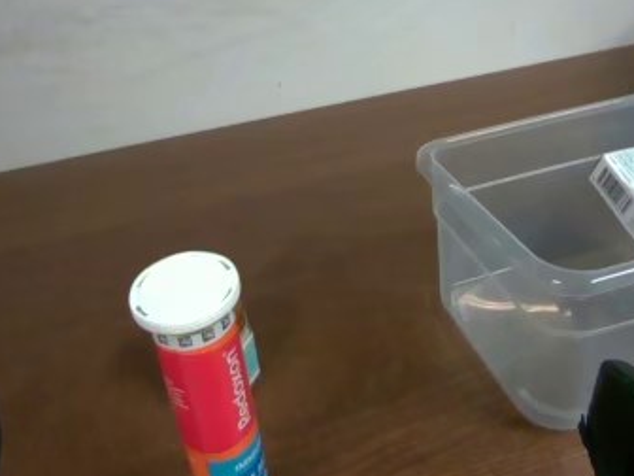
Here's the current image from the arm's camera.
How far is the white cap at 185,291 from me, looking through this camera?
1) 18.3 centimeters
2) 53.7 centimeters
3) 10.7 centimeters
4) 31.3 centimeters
1
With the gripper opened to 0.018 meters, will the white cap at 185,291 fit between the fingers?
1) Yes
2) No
2
